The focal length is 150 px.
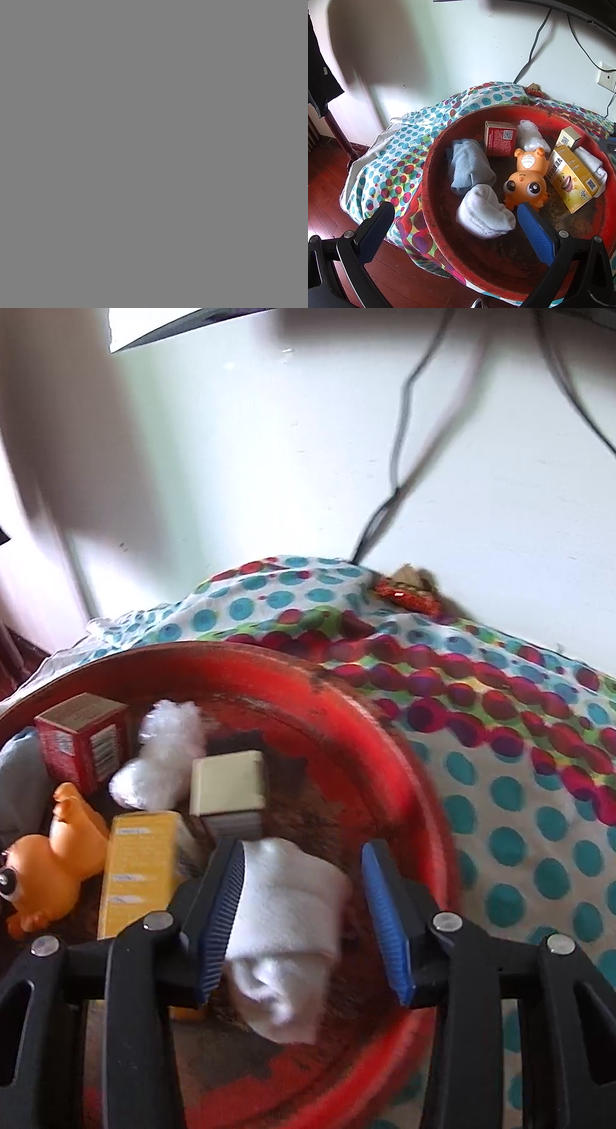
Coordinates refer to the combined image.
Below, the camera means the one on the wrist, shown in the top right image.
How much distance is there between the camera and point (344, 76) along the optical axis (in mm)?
569

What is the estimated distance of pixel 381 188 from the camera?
0.32m

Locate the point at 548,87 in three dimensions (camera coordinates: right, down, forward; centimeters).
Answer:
(28.8, -22.2, 38.4)

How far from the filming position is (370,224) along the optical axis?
0.218 feet

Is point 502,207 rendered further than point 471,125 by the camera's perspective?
No

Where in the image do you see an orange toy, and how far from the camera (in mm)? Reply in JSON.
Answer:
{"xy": [526, 182], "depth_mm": 148}

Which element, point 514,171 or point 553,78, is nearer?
point 514,171

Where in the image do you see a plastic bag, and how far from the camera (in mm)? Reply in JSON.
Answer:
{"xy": [529, 137], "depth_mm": 212}

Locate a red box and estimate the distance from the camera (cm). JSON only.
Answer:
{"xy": [500, 142], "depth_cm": 20.2}

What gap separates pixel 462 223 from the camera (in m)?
0.13

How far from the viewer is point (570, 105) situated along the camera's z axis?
0.37 m

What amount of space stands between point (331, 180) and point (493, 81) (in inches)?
59.28

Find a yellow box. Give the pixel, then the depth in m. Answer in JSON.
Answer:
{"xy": [572, 177], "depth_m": 0.146}

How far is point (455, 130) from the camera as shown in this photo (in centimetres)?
23.9

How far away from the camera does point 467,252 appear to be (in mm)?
136

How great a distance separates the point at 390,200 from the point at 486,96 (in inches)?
14.07

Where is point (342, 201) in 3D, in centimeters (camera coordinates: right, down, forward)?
(-37.8, 14.6, 33.1)

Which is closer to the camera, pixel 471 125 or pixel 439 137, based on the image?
pixel 439 137

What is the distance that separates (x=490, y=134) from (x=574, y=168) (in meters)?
0.13

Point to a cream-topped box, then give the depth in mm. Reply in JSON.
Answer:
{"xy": [570, 138], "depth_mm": 175}

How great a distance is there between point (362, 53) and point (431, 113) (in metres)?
0.50

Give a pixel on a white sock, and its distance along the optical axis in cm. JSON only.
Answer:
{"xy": [482, 215], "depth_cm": 12.1}

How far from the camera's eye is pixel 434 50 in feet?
1.35
